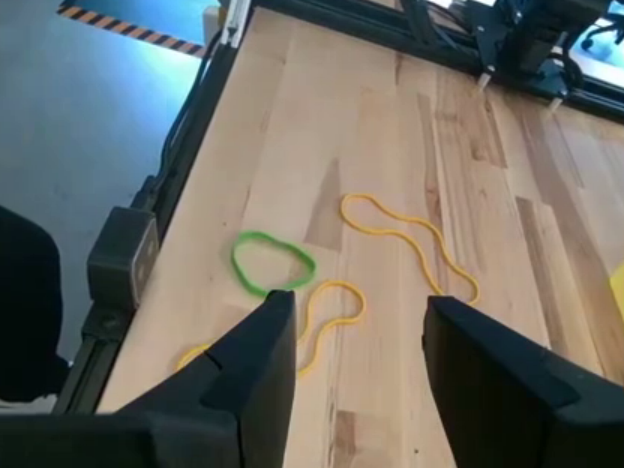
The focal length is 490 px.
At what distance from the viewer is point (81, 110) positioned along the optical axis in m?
1.543

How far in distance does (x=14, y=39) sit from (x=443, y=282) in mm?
1851

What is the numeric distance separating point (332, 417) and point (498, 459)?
0.817 ft

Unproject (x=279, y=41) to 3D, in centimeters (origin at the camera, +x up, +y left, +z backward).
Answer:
(22.6, 3.8, -56.6)

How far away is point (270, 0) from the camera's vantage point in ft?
1.966

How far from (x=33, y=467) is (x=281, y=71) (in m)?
0.531

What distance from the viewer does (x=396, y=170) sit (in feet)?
1.563

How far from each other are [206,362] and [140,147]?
5.114 feet

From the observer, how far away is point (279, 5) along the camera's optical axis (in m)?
0.603

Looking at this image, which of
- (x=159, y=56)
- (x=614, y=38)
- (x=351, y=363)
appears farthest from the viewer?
(x=614, y=38)

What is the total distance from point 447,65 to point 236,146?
35.1cm

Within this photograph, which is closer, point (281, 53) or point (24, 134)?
point (281, 53)

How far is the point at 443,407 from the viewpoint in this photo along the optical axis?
0.303ft

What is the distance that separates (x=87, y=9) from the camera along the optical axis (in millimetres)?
1890

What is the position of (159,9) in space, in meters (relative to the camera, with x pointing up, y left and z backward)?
(0.944, 0.641, -2.029)

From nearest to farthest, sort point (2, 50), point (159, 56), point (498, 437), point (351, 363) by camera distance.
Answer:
point (498, 437), point (351, 363), point (2, 50), point (159, 56)

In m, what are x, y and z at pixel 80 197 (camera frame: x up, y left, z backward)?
(0.101, 0.637, -1.338)

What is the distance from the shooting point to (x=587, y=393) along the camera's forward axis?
62 millimetres

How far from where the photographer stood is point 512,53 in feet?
2.039

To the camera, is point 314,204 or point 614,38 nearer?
point 314,204

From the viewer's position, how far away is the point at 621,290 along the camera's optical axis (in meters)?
0.441

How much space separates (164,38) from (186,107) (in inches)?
65.35

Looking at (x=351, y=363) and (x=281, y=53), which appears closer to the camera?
(x=351, y=363)
